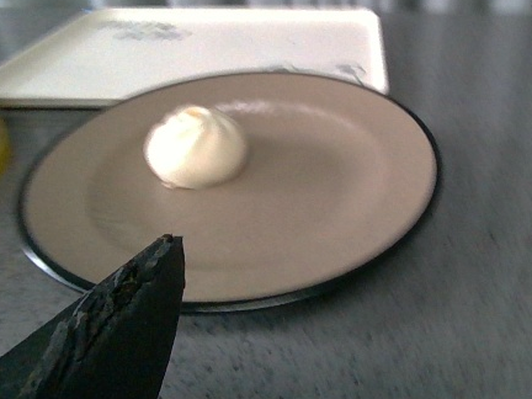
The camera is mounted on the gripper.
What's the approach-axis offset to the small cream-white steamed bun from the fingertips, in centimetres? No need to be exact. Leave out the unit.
16
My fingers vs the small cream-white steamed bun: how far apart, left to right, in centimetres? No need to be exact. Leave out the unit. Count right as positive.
-9
